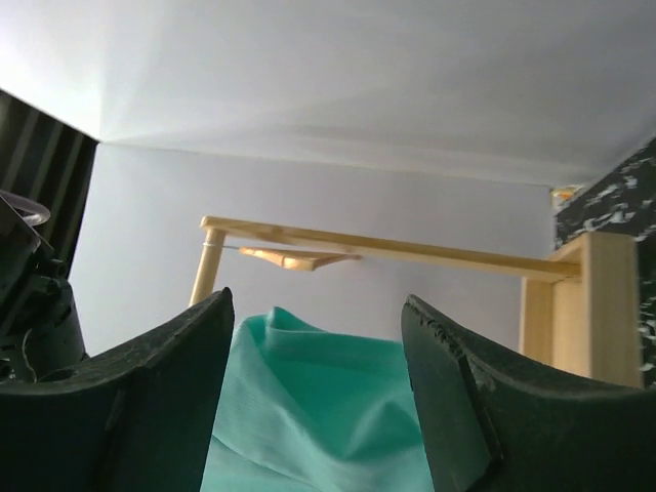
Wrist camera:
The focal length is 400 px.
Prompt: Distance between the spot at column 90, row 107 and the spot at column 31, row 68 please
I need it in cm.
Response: Best guess: 11.3 cm.

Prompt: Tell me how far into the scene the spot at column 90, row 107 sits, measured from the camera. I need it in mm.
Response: I'd say 696 mm.

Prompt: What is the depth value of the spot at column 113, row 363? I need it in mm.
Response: That's 79 mm.

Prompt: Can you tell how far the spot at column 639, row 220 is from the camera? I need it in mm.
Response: Roughly 469 mm from the viewpoint.

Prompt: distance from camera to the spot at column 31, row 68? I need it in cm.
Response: The spot at column 31, row 68 sits about 58.8 cm away.

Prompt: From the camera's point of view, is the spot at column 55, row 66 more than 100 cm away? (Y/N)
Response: N.

